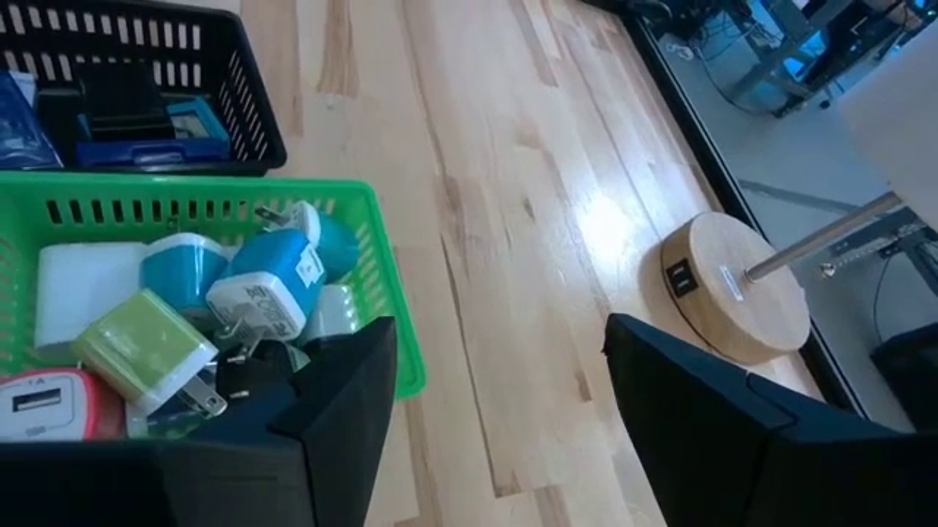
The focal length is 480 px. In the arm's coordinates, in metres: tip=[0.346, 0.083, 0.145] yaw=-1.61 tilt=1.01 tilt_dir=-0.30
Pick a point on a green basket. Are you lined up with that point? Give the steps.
Green basket: at (60, 207)
Where the gripper would land if lowered vertically: (363, 469)
Error right in the image ≈ -0.144 m
Error up in the image ≈ 0.076 m
Image right, in the arm's axes = (cos(yaw), sin(yaw)) = (cos(-1.61), sin(-1.61)) = (-0.039, -0.999)
Image up, in the arm's axes = (-sin(yaw), cos(yaw)) = (0.999, -0.039)
Move = error right × image right + error up × image up = -0.144 × (-0.039, -0.999) + 0.076 × (0.999, -0.039) = (0.082, 0.141) m
Goal = tip + move = (0.346, 0.083) + (0.082, 0.141) = (0.428, 0.224) m
Distance to move = √(0.082² + 0.141²) = 0.163 m
Lined up (within 0.02 m)? 0.163 ≥ 0.02, so no
